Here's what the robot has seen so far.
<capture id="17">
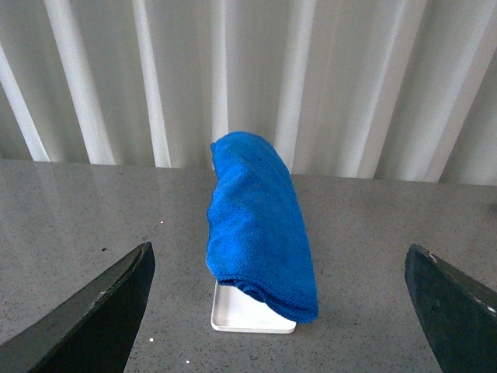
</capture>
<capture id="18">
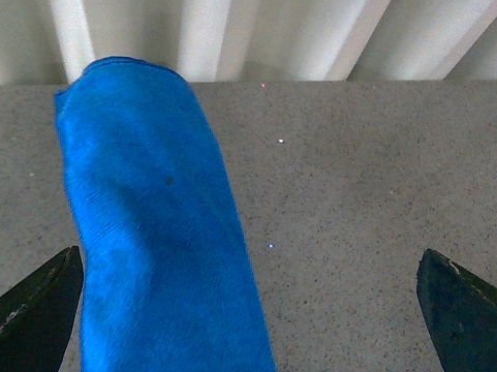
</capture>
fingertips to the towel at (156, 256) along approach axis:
11.6 centimetres
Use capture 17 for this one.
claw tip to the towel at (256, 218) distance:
23.2 centimetres
